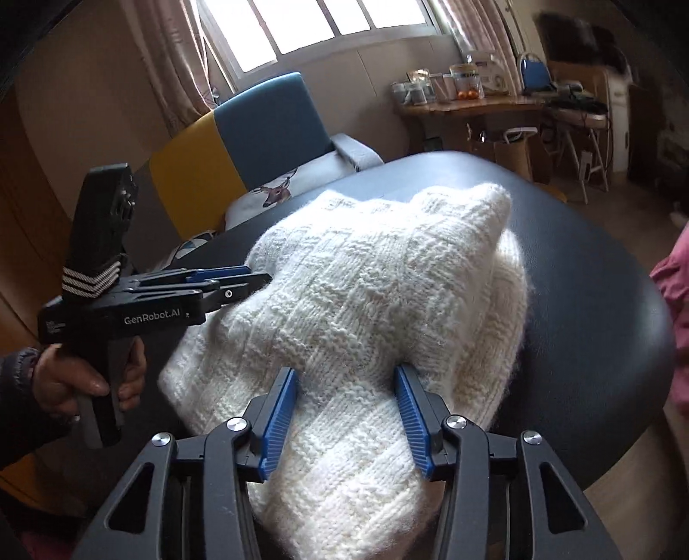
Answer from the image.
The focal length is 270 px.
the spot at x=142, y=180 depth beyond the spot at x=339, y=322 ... 28.2 inches.
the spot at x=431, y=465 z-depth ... 2.5 inches.
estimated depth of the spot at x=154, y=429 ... 7.9 inches.
